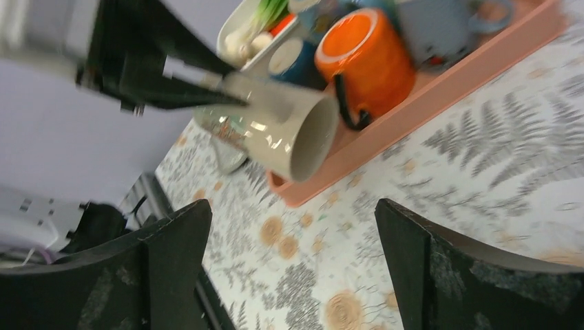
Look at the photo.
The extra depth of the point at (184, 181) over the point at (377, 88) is 301 mm.
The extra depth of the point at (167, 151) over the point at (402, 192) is 494 mm.
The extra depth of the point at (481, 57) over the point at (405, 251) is 169 mm.
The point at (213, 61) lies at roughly 238 mm from the camera.
